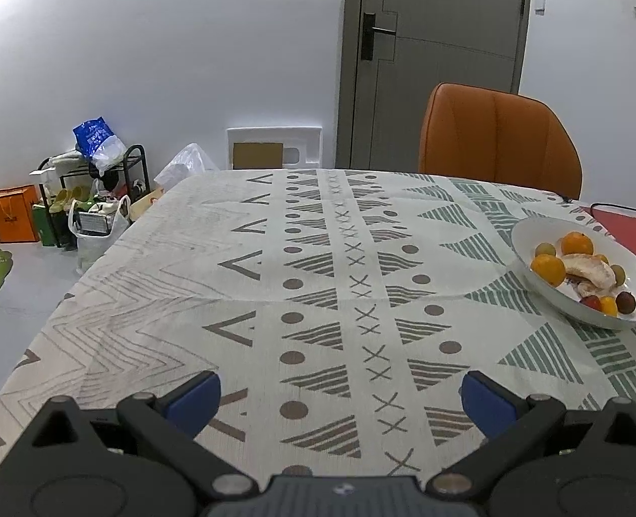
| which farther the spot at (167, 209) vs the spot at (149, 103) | The spot at (149, 103) |
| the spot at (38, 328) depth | 128 cm |
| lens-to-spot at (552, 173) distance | 82 cm |
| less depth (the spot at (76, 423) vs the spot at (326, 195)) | The spot at (76, 423) |
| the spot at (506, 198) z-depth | 56 cm |
